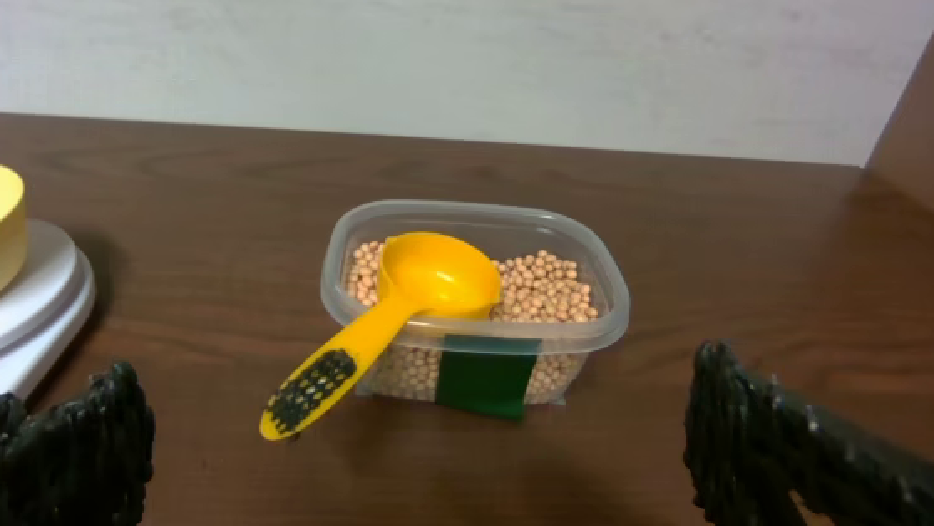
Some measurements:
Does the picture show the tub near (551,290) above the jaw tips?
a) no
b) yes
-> b
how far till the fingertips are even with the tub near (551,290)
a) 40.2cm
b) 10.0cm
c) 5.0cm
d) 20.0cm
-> d
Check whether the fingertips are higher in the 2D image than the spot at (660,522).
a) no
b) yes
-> b
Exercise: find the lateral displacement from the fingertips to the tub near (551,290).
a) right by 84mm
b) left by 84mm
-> a
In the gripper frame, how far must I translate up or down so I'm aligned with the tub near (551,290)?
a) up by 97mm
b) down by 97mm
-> b
